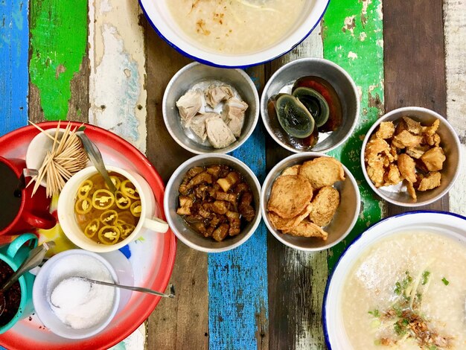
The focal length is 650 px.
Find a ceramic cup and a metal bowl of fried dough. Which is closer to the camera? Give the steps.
Ceramic cup: at (77, 231), depth: about 60.5 cm
Metal bowl of fried dough: at (411, 156), depth: about 69.5 cm
Comparison: 60.5 < 69.5
Closer: ceramic cup
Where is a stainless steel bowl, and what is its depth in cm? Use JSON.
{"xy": [445, 144], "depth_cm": 69.1}
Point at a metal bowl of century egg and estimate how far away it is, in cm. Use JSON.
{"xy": [339, 90], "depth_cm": 70.5}
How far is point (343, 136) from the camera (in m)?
0.690
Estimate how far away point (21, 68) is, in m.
0.700
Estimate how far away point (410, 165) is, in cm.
68.3
